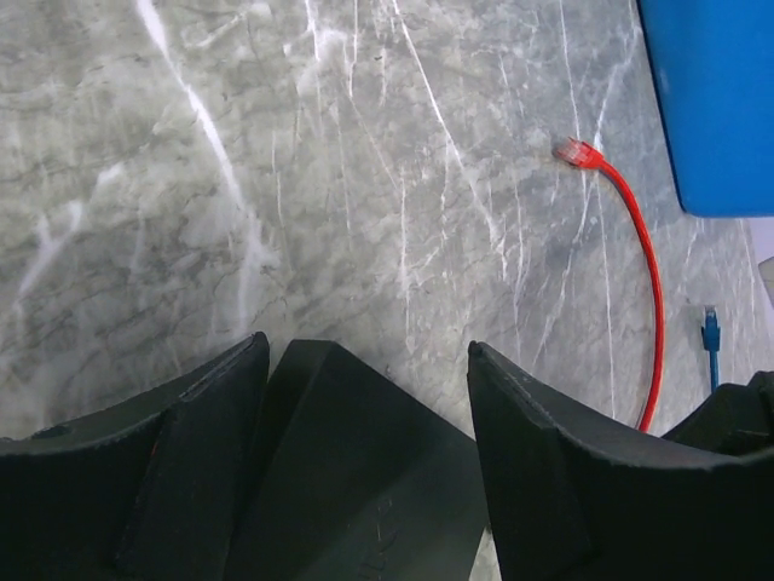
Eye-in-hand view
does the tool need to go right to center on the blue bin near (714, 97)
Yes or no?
Yes.

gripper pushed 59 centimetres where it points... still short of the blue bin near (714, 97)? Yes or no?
No.

